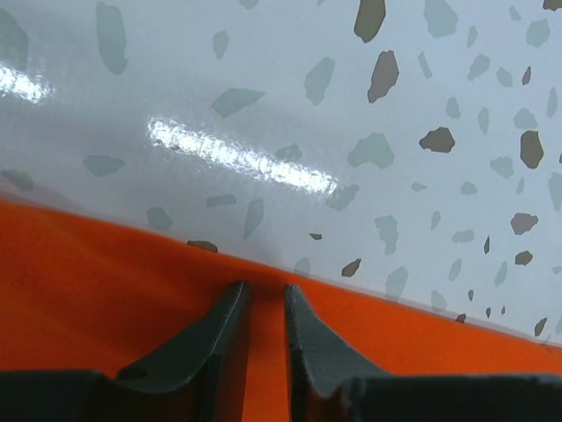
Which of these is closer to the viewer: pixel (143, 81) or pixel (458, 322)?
pixel (143, 81)
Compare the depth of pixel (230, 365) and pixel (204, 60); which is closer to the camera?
pixel (230, 365)
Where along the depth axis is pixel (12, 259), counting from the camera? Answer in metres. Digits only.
0.117
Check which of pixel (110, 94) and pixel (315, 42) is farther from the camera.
pixel (315, 42)
